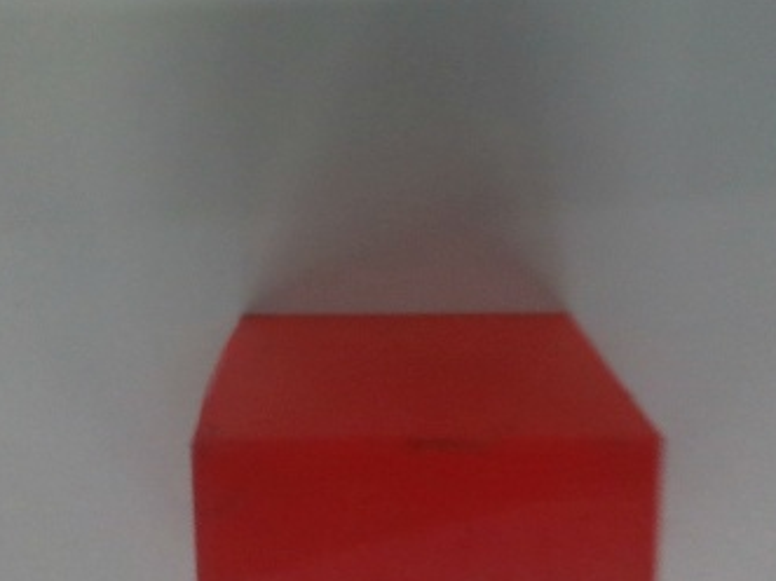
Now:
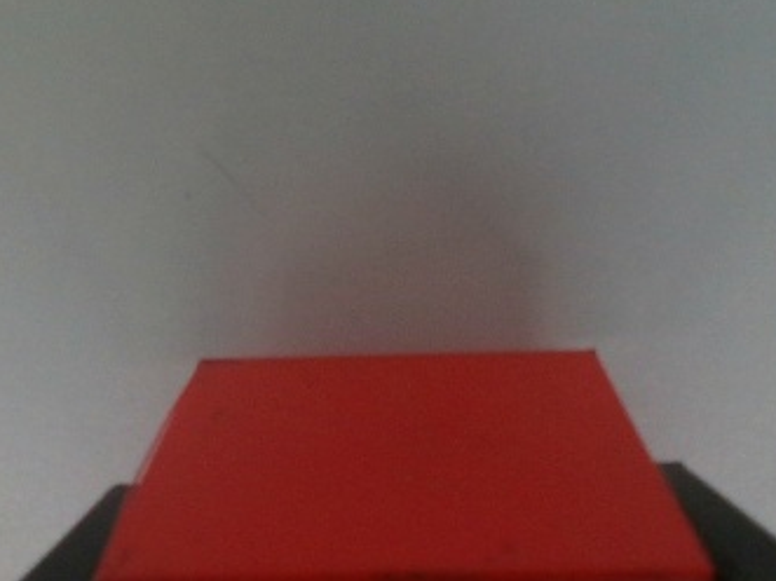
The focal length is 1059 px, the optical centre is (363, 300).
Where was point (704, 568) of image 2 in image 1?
on the gripper
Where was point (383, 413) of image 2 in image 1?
moved
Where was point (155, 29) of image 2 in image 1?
out of view
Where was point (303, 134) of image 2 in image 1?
out of view
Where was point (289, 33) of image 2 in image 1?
out of view
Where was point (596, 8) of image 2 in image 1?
out of view
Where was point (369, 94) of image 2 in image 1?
out of view
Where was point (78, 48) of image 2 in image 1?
out of view
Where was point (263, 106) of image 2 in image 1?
out of view
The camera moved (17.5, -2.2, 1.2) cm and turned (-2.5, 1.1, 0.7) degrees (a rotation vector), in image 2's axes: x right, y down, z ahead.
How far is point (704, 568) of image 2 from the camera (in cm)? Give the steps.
In image 1: it moves with the camera, so can't triangulate
Depth by eye ≈ 9.1 cm
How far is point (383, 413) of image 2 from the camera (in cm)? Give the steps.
In image 1: it moved, so can't triangulate
Depth by eye ≈ 12.1 cm
